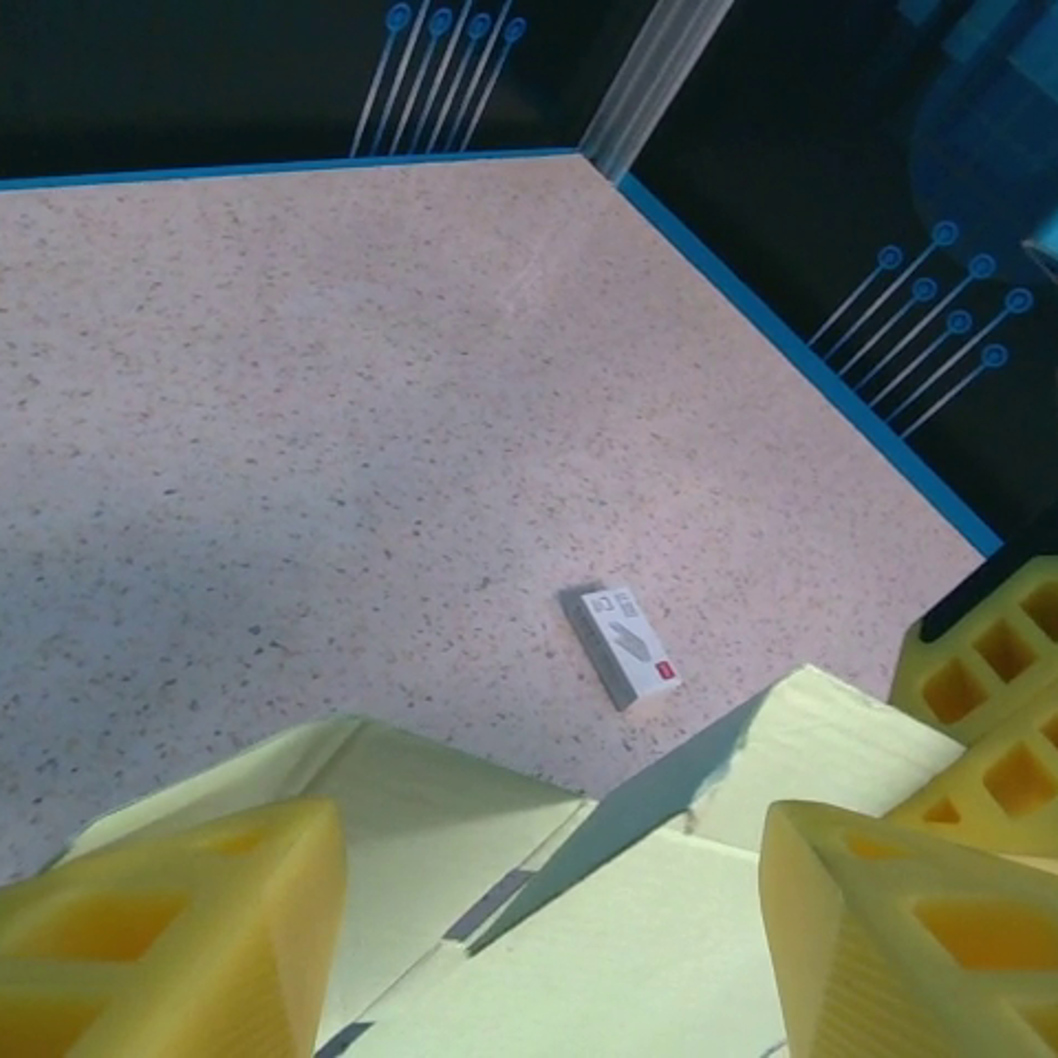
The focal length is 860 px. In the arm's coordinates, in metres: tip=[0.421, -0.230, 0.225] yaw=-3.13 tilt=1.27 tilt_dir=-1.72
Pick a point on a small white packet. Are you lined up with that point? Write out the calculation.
Small white packet: pixel (622, 644)
Spot straight below the gripper: (420, 947)
Offset right in the picture ≈ 0.133 m
Offset up in the picture ≈ 0.192 m
Picture right, in the arm's axes = (cos(yaw), sin(yaw)) = (cos(-3.13), sin(-3.13)) = (-1.000, -0.012)
Picture up, in the arm's axes = (-sin(yaw), cos(yaw)) = (0.012, -1.000)
Move = offset right * picture right + offset up * picture up = 0.133 * (-1.000, -0.012) + 0.192 * (0.012, -1.000) = (-0.131, -0.194) m
Target = tip + move = (0.421, -0.230) + (-0.131, -0.194) = (0.290, -0.424) m
Distance to move = sqrt((-0.131)^2 + (-0.194)^2) = 0.234 m
Lined up (within 0.02 m)? 0.234 >= 0.02, so no
